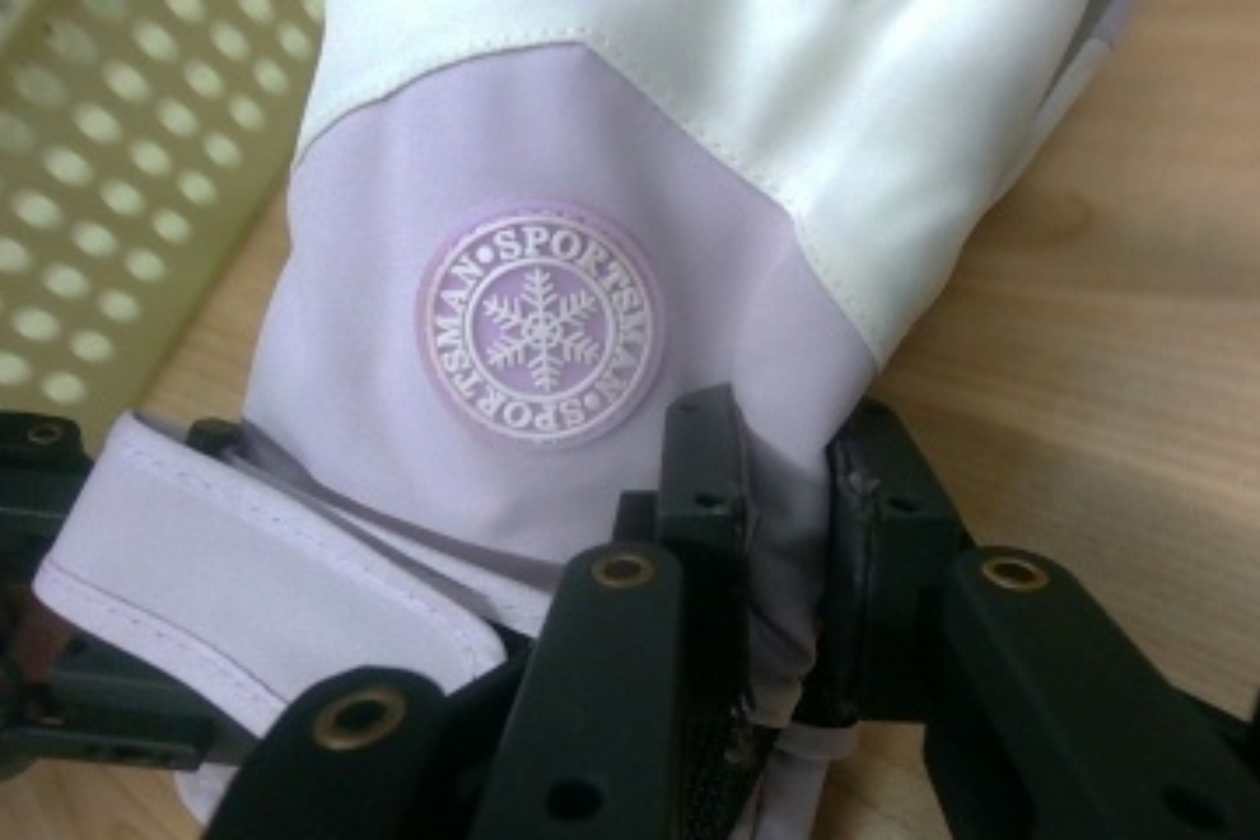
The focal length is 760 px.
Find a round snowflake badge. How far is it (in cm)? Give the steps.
Pixel: (540, 327)
Opposite edges: (540, 208), (540, 442)
Size in the image = 442 − 208 = 234 px
Physical size ≈ 2.7 cm
Distance = focal length × physical size / size in the image = 760 × 2.7 / 234 = 8.8 cm
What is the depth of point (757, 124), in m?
0.089
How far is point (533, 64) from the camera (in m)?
0.086
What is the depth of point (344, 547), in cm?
8.8
